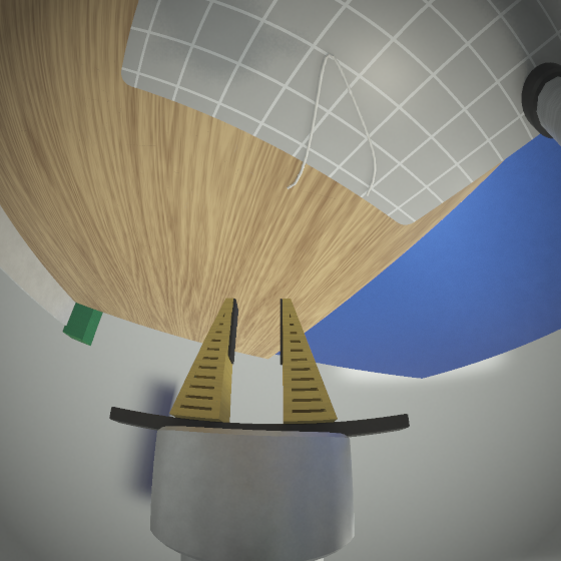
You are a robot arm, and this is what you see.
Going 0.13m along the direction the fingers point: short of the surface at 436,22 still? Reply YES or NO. YES
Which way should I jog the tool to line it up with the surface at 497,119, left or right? Right
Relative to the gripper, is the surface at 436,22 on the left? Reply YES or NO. NO
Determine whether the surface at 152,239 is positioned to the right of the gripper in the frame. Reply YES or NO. NO
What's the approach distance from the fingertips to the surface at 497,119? 0.183m
